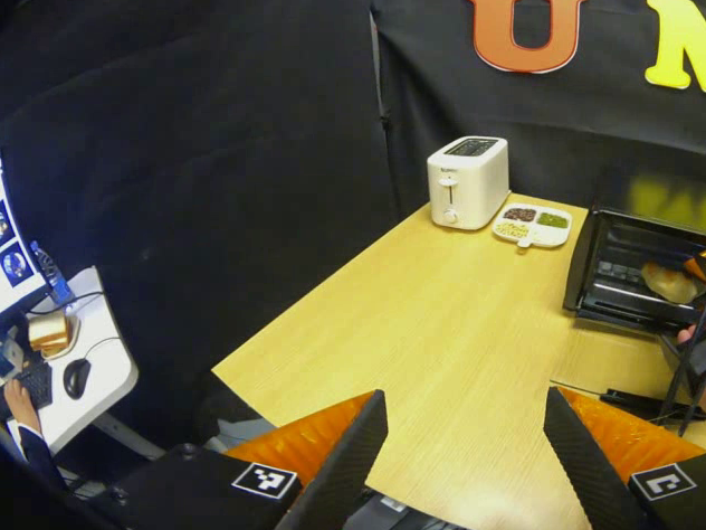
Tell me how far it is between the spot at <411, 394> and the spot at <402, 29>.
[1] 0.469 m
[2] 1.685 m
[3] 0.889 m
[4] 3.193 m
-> 3
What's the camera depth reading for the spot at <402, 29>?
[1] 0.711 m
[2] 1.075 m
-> 1
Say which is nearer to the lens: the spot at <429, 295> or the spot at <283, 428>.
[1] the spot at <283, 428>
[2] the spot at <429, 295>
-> 1
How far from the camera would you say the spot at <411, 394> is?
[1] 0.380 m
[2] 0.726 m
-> 1
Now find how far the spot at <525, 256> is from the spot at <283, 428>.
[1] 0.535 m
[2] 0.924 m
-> 1
